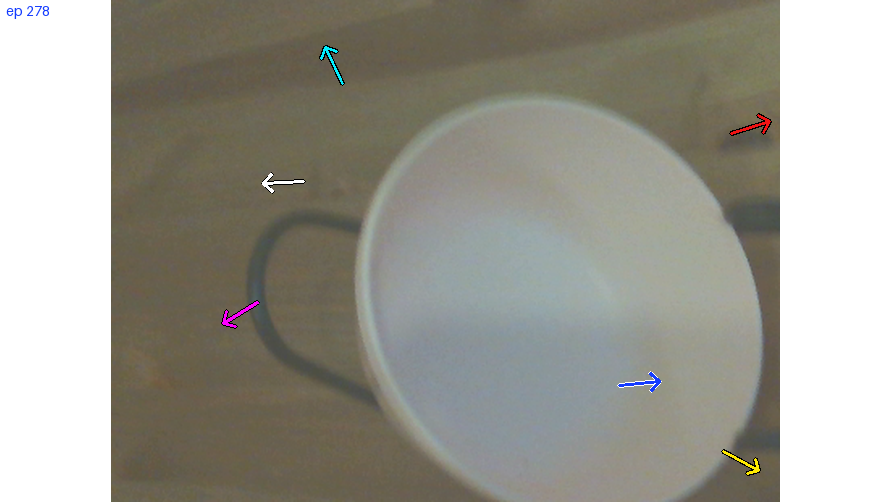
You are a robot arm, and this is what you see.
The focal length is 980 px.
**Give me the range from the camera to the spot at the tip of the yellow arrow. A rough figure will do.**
about 11 inches

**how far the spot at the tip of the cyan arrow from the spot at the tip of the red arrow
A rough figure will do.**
about 10 inches

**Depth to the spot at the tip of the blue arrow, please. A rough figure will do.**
about 12 inches

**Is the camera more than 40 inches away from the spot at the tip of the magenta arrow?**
no

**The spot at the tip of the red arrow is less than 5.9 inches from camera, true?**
no

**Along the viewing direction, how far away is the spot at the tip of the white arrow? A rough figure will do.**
about 19 inches

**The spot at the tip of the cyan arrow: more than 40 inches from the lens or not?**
no

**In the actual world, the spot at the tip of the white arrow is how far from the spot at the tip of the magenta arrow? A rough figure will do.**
about 3 inches

